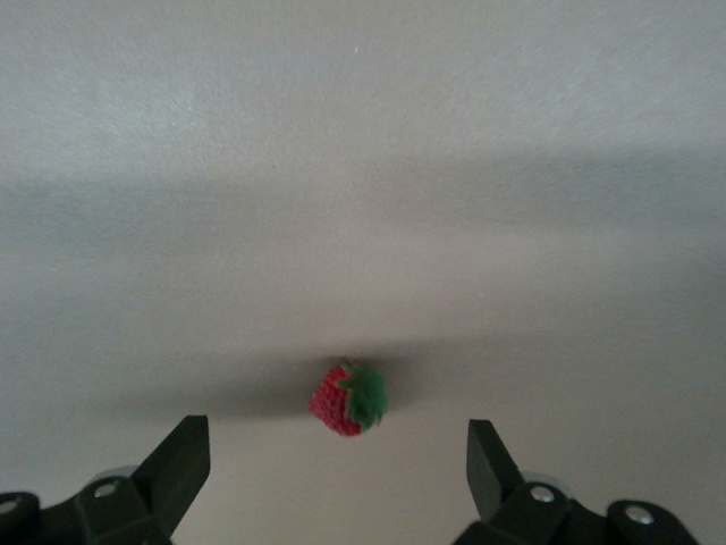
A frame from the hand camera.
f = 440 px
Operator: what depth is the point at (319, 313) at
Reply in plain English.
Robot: The depth of the point at (319, 313) is 20.2 cm.
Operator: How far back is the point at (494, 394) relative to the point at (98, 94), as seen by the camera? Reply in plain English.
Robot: From the viewpoint, the point at (494, 394) is farther than the point at (98, 94) by approximately 3.6 cm.
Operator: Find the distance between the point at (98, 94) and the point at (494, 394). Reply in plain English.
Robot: In the real scene, the point at (98, 94) and the point at (494, 394) are separated by 21.8 cm, point to point.
